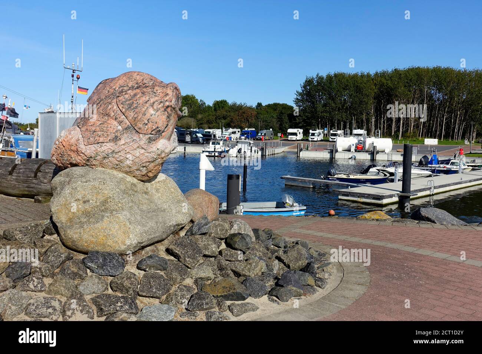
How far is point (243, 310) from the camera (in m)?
5.156
